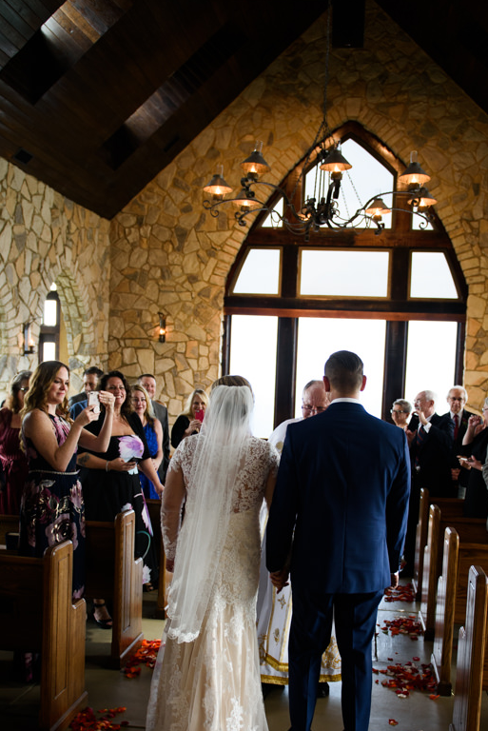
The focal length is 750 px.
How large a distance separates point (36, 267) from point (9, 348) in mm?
1128

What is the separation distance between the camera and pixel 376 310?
10.4m

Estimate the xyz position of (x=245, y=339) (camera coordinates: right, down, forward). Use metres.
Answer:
(0.03, -0.36, 10.79)

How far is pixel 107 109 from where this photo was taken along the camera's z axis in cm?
825

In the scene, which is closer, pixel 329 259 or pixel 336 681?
pixel 336 681

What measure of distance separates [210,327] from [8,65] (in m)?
4.40

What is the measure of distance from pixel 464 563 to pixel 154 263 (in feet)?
25.1

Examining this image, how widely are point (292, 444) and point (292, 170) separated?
8274 millimetres

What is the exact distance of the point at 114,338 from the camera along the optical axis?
10.6 meters

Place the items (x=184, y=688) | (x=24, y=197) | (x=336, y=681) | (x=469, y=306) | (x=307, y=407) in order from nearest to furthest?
(x=184, y=688) → (x=336, y=681) → (x=307, y=407) → (x=24, y=197) → (x=469, y=306)

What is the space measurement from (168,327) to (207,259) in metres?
1.07

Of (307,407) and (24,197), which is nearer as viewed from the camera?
(307,407)

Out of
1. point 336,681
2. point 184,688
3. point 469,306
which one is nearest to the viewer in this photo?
point 184,688

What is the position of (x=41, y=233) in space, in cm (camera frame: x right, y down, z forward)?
(-225, -145, 855)

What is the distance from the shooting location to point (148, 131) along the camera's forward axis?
9293 mm

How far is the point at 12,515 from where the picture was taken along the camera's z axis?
184 inches

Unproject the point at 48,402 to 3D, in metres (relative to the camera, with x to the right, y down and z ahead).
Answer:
(-0.95, 0.18, 3.67)

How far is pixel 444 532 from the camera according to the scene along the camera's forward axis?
423cm

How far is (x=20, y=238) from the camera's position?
807cm

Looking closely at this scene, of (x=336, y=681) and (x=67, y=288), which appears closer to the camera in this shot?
(x=336, y=681)

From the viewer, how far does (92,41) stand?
7176 mm

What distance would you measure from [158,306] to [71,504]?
6897 millimetres

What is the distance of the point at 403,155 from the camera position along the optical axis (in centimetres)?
1013
